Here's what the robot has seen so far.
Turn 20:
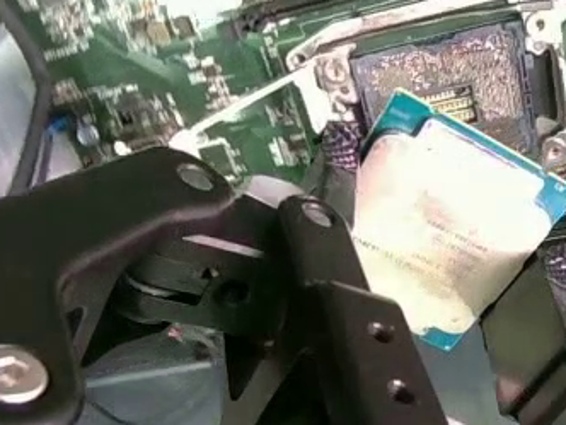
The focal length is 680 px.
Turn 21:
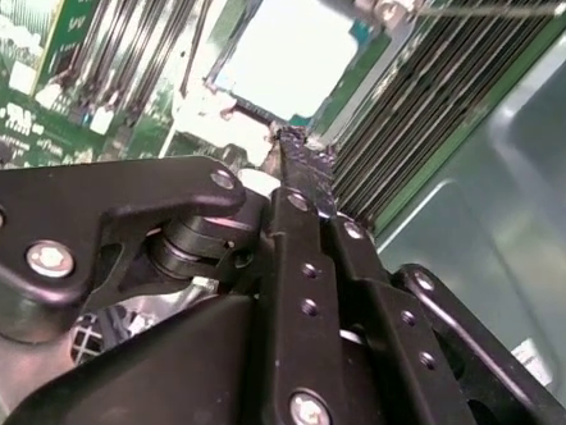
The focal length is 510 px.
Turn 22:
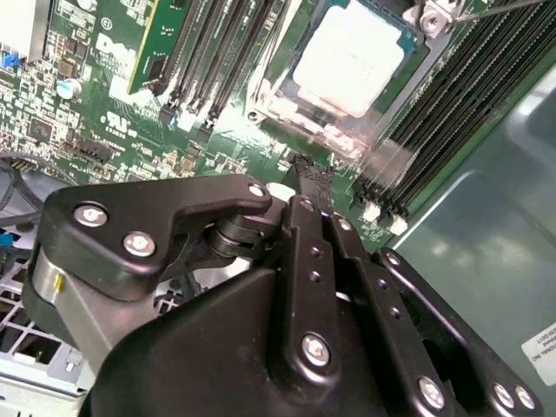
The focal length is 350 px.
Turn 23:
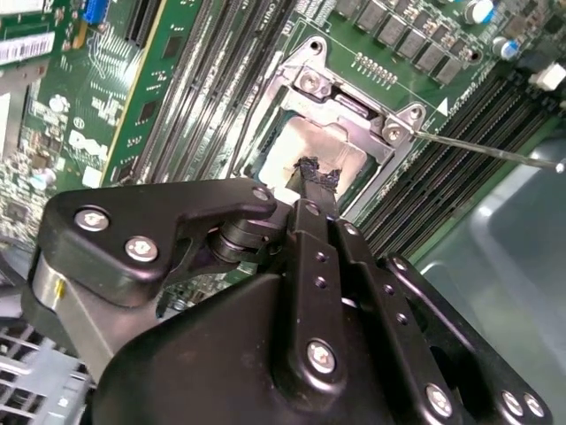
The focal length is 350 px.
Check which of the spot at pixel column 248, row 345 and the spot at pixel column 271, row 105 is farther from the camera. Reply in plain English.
Measured from the camera, the farther of the spot at pixel column 248, row 345 and the spot at pixel column 271, row 105 is the spot at pixel column 271, row 105.

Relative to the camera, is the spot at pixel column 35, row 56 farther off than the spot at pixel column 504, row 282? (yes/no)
no

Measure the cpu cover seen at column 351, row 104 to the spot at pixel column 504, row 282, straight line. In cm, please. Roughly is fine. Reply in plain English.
The distance of the cpu cover seen at column 351, row 104 from the spot at pixel column 504, row 282 is about 11 centimeters.

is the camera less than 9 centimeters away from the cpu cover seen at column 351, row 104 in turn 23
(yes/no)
no

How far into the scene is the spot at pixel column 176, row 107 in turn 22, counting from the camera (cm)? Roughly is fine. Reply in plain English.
The spot at pixel column 176, row 107 in turn 22 sits 17 centimeters from the camera.

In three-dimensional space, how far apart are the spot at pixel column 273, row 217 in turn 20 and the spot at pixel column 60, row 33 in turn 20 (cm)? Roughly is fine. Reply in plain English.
The distance from the spot at pixel column 273, row 217 in turn 20 to the spot at pixel column 60, row 33 in turn 20 is 17 centimeters.

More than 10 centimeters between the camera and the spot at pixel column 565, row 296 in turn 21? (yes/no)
yes

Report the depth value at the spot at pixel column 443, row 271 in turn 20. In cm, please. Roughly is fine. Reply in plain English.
The distance between the camera and the spot at pixel column 443, row 271 in turn 20 comes out to 15 centimeters.

